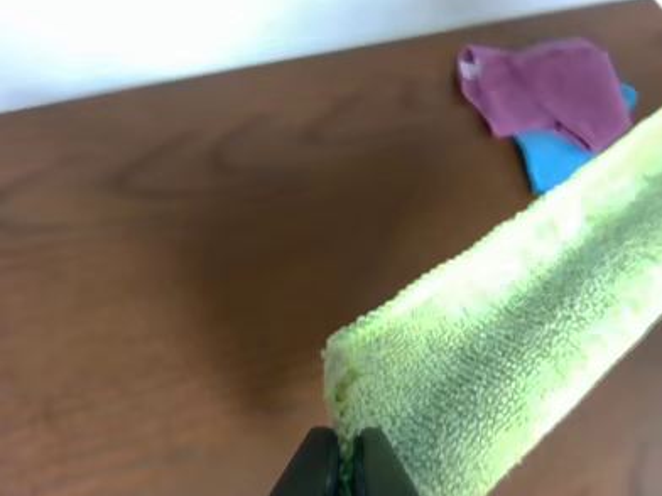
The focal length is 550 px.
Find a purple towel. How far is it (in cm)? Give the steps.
Location: (542, 88)
Endpoints: (474, 103), (621, 93)
Size in pixels = √((621 − 474)² + (103 − 93)²) = 147 px
Physical size ≈ 18.0 cm
Distance from the camera = focal length × physical size ÷ size in pixels = 550 × 18.0 ÷ 147 = 67.3 cm
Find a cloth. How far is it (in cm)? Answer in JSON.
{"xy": [553, 157], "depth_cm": 63.7}
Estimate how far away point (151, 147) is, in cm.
52.5
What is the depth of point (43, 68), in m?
0.501
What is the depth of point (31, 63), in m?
0.493
